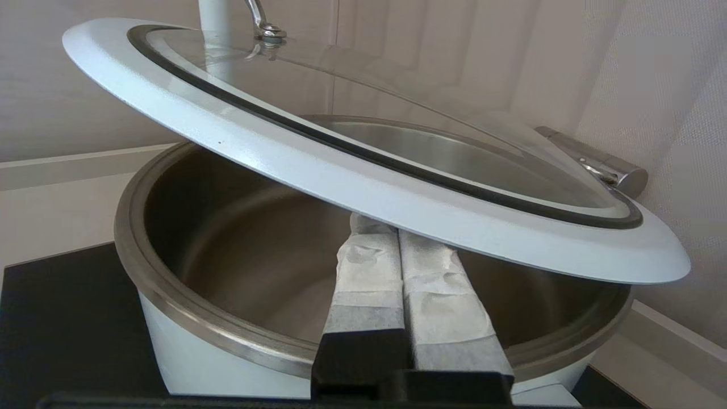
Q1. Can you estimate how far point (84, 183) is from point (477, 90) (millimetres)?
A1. 496 millimetres

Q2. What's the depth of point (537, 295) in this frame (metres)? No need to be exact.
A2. 0.27 metres

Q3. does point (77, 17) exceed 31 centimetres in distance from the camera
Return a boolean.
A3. true

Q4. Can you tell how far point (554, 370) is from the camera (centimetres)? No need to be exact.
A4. 14 centimetres

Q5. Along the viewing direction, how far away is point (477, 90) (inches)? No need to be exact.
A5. 17 inches

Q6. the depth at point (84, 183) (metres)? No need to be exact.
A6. 0.45 metres

